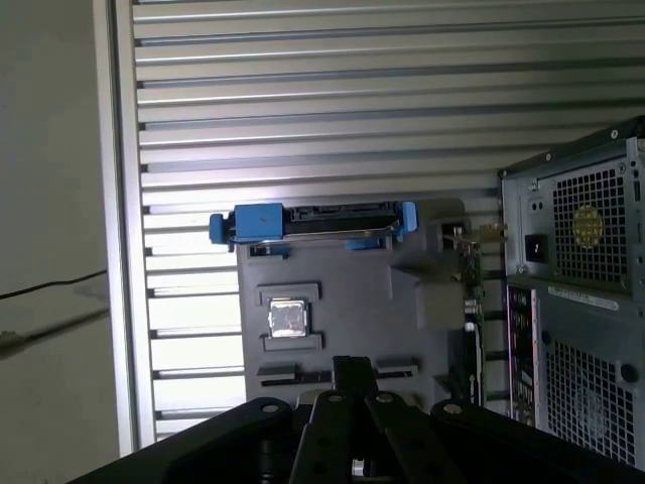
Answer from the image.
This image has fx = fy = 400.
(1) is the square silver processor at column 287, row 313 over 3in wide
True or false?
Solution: False.
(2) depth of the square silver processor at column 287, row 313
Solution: Seen from the camera, the square silver processor at column 287, row 313 lies at a depth of 14in.
